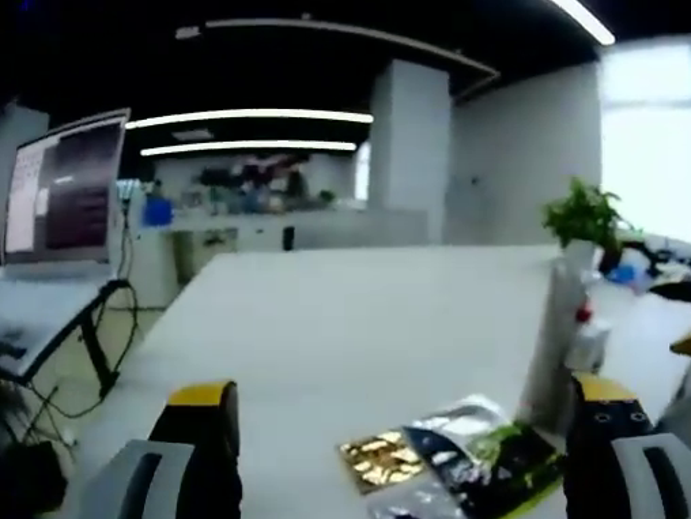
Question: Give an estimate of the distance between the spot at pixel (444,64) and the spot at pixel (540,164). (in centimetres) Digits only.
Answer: 149.5

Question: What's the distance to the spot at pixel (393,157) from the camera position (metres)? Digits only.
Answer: 2.679

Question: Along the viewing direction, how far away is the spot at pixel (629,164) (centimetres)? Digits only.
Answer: 131.4

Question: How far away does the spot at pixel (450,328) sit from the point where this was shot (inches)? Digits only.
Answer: 18.8

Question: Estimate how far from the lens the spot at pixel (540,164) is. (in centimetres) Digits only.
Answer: 217.2

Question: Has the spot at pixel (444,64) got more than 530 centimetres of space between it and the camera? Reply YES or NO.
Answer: NO.

